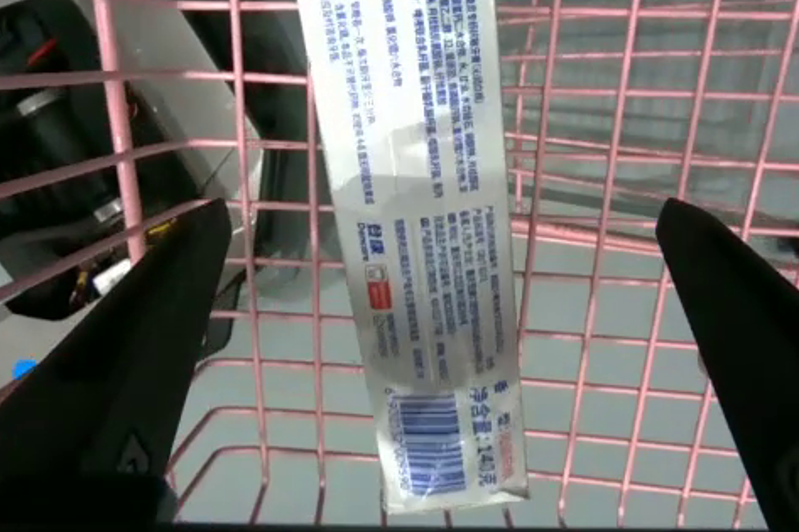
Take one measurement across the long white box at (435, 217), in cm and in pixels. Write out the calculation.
Actual size ~ 3.9 cm
Edges: (339, 225), (507, 212)
Apparent size = sqrt((507 - 339)**2 + (225 - 212)**2) = 169 px
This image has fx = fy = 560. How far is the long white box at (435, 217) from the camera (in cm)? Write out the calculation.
Depth = focal length * actual size / apparent size = 560 * 3.9 / 169 = 12.9 cm
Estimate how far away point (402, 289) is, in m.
0.131
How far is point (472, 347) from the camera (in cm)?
13.6
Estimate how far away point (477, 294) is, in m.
0.132
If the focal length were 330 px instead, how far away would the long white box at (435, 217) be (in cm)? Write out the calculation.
Depth = focal length * actual size / apparent size = 330 * 3.9 / 169 = 7.6 cm
